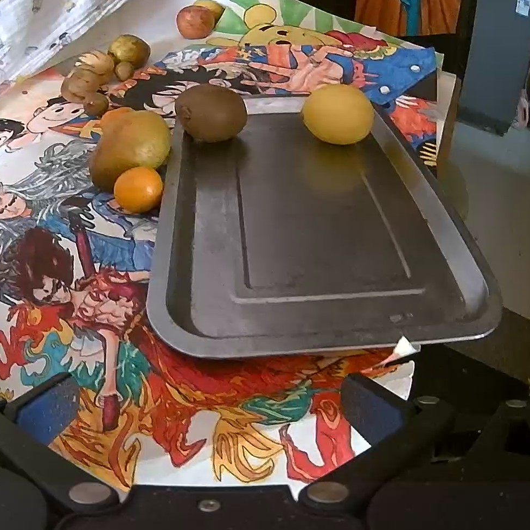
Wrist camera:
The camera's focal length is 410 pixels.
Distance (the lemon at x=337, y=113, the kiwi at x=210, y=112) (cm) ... 10.4
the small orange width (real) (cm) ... 3.6
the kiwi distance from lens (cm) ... 31.6
